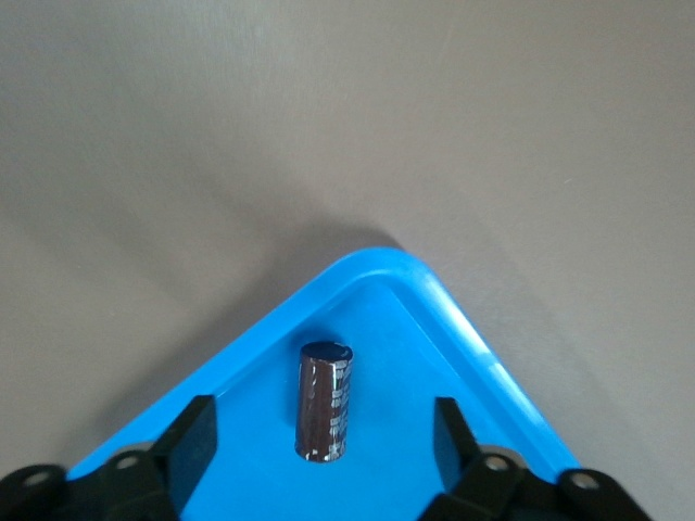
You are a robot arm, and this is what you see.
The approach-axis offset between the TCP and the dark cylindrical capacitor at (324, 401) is 6 centimeters.
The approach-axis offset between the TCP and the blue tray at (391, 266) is 5 centimeters.
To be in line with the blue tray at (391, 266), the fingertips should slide 3 centimeters right.
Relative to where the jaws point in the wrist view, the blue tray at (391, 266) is 6 centimeters up.
